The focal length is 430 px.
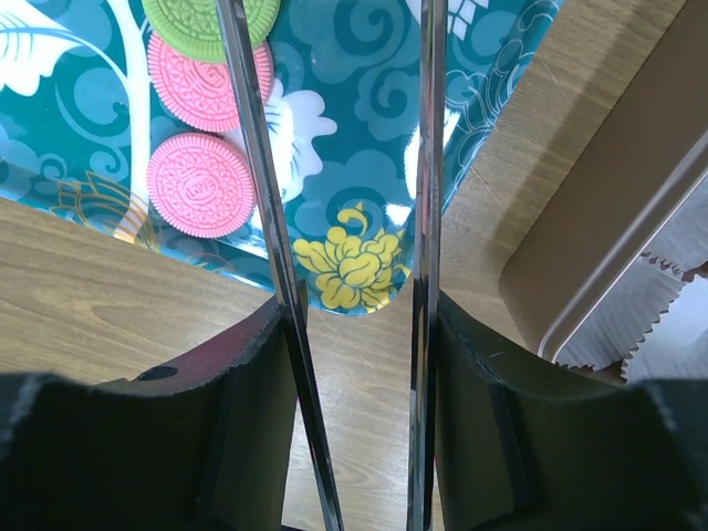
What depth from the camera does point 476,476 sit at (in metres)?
0.076

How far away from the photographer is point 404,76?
164mm

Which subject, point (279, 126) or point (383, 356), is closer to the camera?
point (279, 126)

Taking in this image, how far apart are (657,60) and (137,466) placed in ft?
0.662

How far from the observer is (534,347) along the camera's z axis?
16.8cm

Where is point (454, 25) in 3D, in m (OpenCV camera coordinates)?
(0.035, -0.088, 0.156)

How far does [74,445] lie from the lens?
3.7 cm

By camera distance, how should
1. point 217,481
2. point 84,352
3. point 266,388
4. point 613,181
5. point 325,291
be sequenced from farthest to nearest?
point 84,352, point 325,291, point 613,181, point 266,388, point 217,481

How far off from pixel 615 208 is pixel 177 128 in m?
0.168

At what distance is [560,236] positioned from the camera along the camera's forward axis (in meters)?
0.175

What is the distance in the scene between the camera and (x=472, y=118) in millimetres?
167

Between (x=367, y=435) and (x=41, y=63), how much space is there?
242 mm

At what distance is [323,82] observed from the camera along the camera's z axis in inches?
6.47

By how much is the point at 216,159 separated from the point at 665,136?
0.161m

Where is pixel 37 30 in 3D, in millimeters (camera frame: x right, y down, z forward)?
(-117, -86, 156)

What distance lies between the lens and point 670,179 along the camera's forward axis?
134 millimetres

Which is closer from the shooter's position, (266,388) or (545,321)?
(266,388)

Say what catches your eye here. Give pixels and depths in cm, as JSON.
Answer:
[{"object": "tan box", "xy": [597, 243], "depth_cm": 15.3}]
